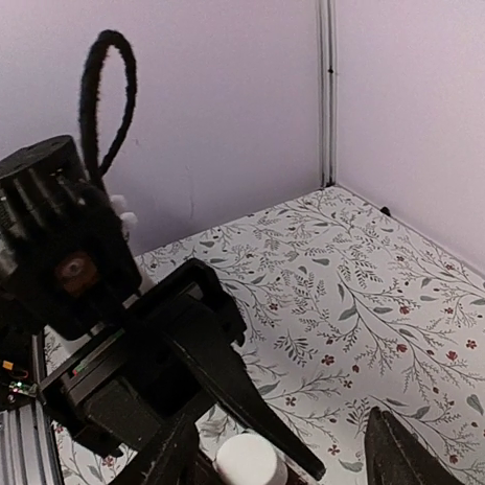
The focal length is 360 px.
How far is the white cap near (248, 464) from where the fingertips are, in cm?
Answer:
Approximately 1.6 centimetres.
